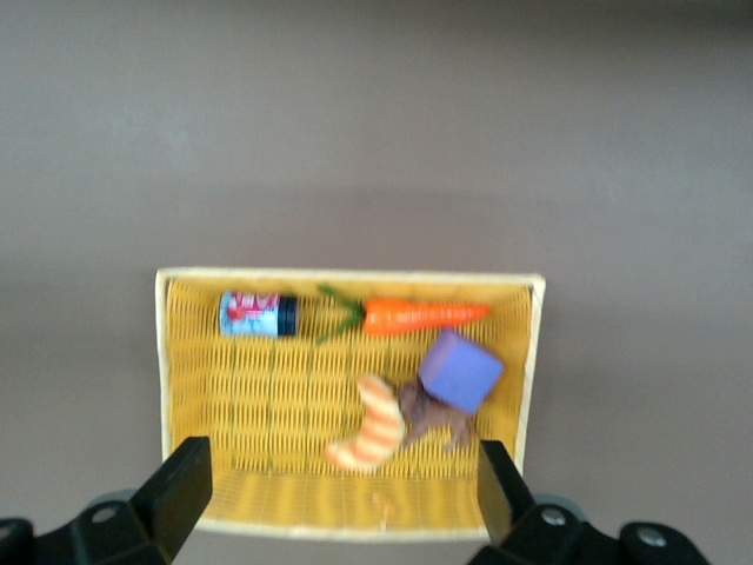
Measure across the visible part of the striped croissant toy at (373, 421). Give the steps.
Physical size ≈ 10.3 cm
Edge pixels: (352, 468), (390, 387)
Apparent size = √((390 - 352)² + (468 - 387)²) = 89 px
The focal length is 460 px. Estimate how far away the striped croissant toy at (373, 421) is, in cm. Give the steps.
Distance from the camera = focal length × physical size / apparent size = 460 × 10.3 / 89 = 53.2 cm
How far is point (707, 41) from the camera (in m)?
0.491
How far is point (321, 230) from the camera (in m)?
0.509
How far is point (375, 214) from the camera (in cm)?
50.9
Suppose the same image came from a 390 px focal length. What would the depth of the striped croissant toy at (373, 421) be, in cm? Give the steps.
Distance from the camera = focal length × physical size / apparent size = 390 × 10.3 / 89 = 45.1 cm
